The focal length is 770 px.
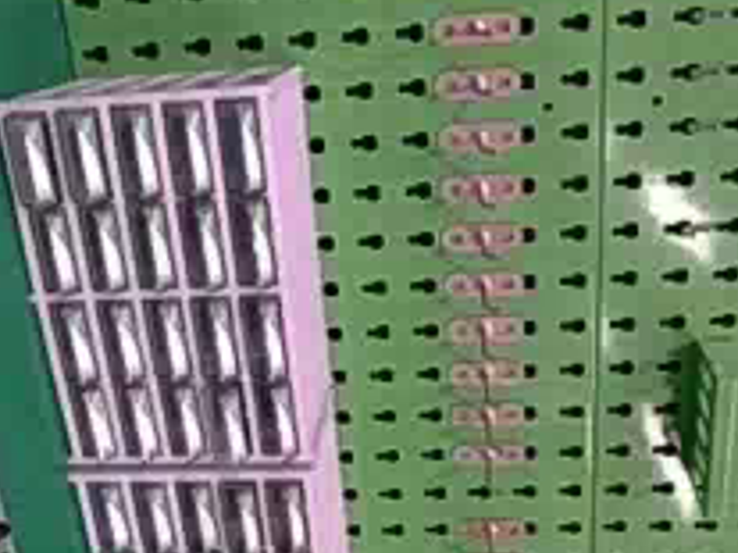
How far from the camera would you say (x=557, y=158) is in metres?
0.724

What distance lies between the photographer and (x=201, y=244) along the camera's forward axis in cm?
63.6

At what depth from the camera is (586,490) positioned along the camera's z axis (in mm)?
856

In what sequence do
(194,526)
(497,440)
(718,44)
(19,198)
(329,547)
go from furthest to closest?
(497,440)
(329,547)
(194,526)
(718,44)
(19,198)

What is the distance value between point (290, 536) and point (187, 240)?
0.286 m

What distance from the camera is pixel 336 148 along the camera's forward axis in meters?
0.739

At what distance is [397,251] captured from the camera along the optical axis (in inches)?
30.43

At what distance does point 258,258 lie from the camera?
61.8 centimetres

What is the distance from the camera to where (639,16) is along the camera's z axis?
0.681m

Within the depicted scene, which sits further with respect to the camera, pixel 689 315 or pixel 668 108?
pixel 689 315

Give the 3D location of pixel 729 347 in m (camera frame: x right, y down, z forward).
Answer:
(0.367, 0.072, 0.780)

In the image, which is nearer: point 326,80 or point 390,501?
point 326,80

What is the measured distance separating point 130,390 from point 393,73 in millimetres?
370

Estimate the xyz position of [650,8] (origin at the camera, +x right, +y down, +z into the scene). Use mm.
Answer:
(250, -238, 666)

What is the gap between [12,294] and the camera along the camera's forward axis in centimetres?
63.0

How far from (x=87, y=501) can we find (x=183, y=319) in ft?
0.691

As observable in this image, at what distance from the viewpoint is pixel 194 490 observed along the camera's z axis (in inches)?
27.99

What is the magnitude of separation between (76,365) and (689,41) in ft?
2.012

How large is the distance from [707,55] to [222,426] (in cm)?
54.4

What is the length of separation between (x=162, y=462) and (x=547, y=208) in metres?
0.429

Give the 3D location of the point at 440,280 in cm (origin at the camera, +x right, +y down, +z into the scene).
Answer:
(7.3, 0.3, 77.9)

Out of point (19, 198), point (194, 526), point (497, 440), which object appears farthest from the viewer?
point (497, 440)

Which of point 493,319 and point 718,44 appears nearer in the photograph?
point 718,44
